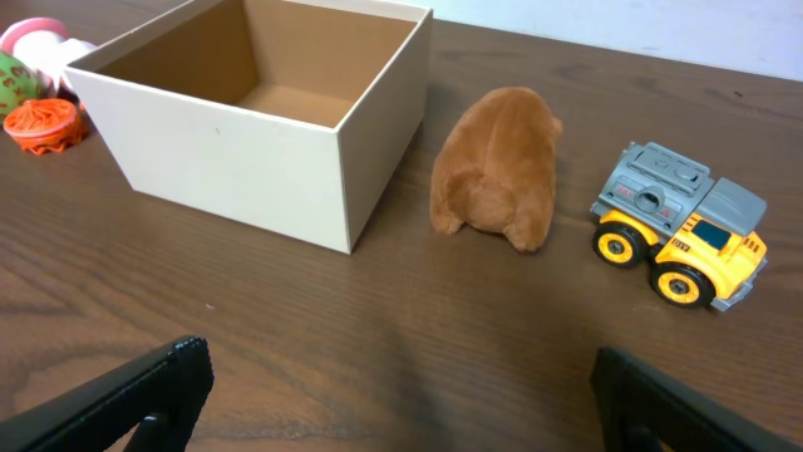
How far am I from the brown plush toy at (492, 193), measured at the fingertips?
7.1 inches

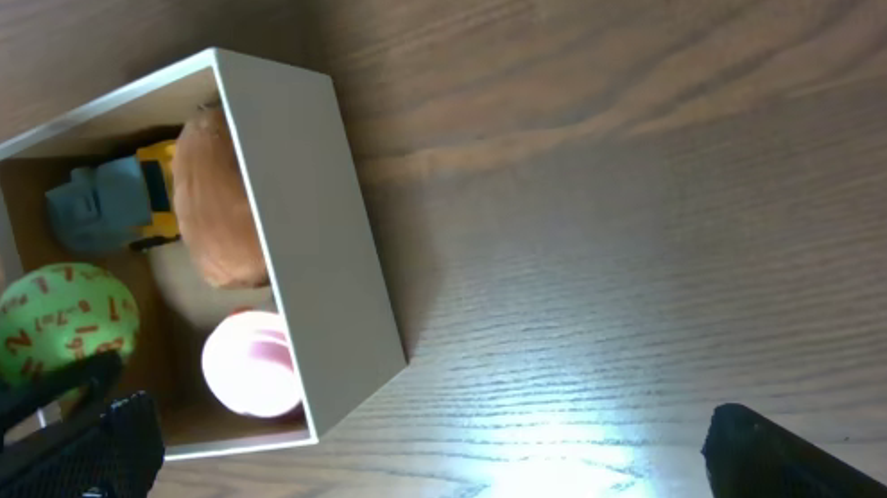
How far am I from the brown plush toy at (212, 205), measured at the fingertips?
9.1 inches

